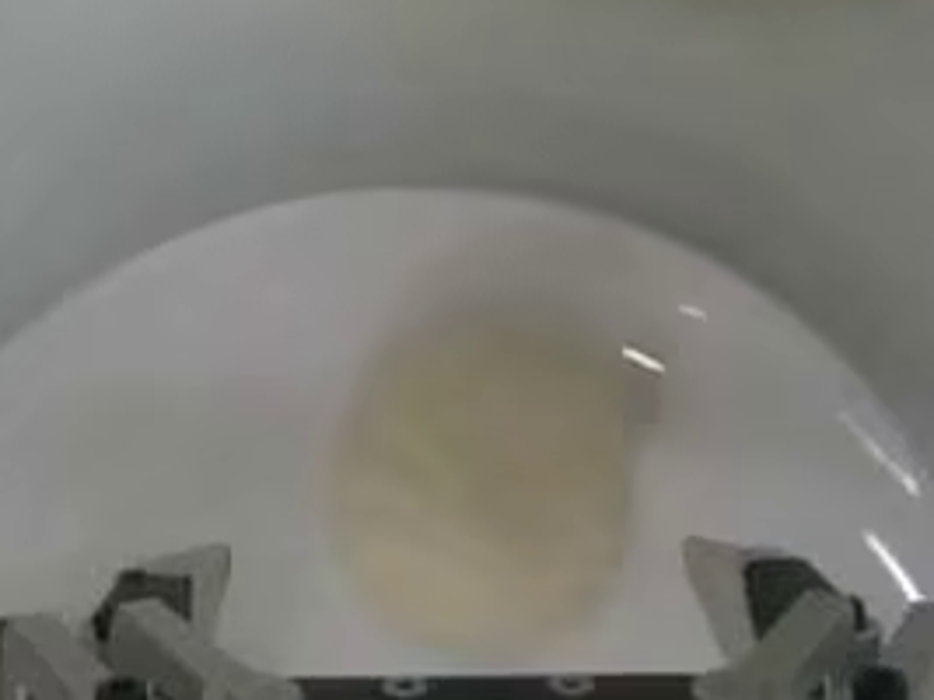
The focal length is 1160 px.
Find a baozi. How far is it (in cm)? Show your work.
Pixel: (480, 477)
Opposite edges: (463, 645), (500, 318)
Size in pixels = sqrt((500 - 463)^2 + (645 - 318)^2) = 329 px
True size: about 8.7 cm
Depth = focal length * true size / size in pixels = 1160 * 8.7 / 329 = 30.7 cm
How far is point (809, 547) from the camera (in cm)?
30.5
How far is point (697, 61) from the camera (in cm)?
31.2
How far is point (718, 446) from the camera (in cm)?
30.1
